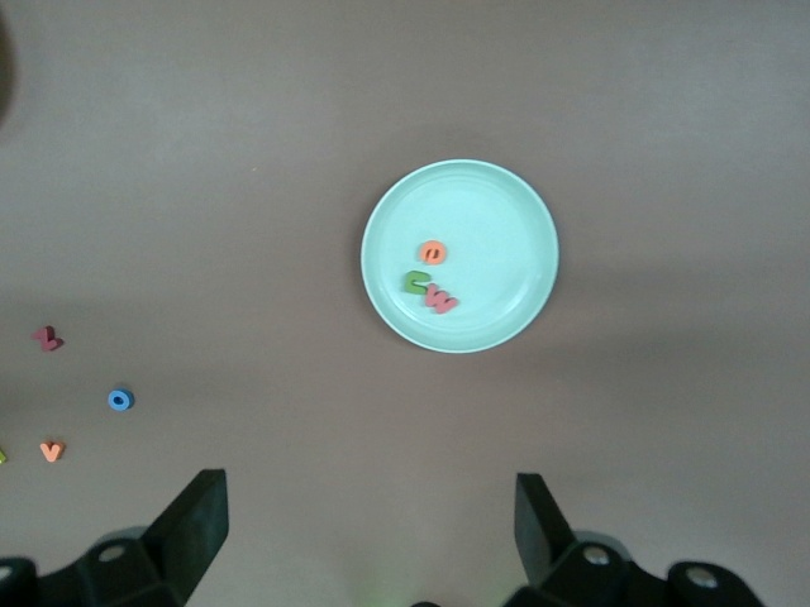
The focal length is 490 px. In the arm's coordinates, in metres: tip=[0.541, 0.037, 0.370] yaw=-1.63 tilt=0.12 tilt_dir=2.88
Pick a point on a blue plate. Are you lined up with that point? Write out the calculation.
Blue plate: at (471, 205)
Going straight down, the gripper lands at: (402, 282)
Gap right in the picture ≈ 0.072 m
Gap up in the picture ≈ 0.080 m
Picture right, in the arm's axes = (cos(yaw), sin(yaw)) = (cos(-1.63), sin(-1.63)) = (-0.059, -0.998)
Picture up, in the arm's axes = (-sin(yaw), cos(yaw)) = (0.998, -0.059)
Move = gap right * picture right + gap up * picture up = 0.072 * (-0.059, -0.998) + 0.080 * (0.998, -0.059) = (0.076, -0.077) m
Goal = tip + move = (0.541, 0.037) + (0.076, -0.077) = (0.617, -0.040) m
Distance to move = sqrt(0.076^2 + (-0.077)^2) = 0.108 m
Lined up (within 0.02 m)? 0.108 >= 0.02, so no
